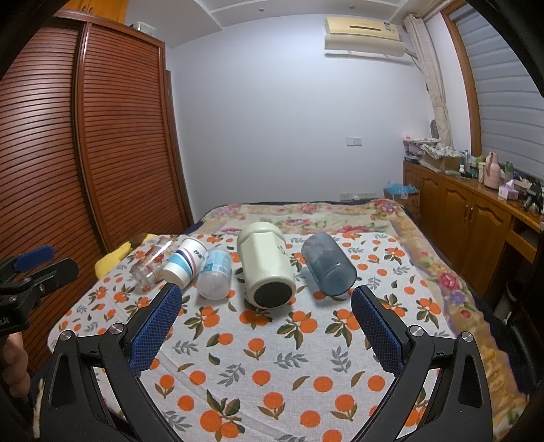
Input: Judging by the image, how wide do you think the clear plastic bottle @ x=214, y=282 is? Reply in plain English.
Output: The clear plastic bottle @ x=214, y=282 is roughly 1.9 inches across.
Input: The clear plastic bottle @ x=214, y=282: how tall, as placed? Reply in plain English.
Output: The clear plastic bottle @ x=214, y=282 rises 2.2 inches from the tabletop.
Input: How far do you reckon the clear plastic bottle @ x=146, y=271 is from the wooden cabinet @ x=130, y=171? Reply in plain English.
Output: The distance of the clear plastic bottle @ x=146, y=271 from the wooden cabinet @ x=130, y=171 is about 33.3 inches.
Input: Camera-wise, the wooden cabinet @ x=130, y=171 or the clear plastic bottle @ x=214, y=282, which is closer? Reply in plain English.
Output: When the wooden cabinet @ x=130, y=171 and the clear plastic bottle @ x=214, y=282 are compared by distance to the camera, the closer is the clear plastic bottle.
